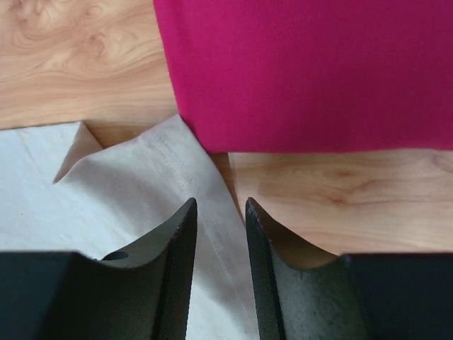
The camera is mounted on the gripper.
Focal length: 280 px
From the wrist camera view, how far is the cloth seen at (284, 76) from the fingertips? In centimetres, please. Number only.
7

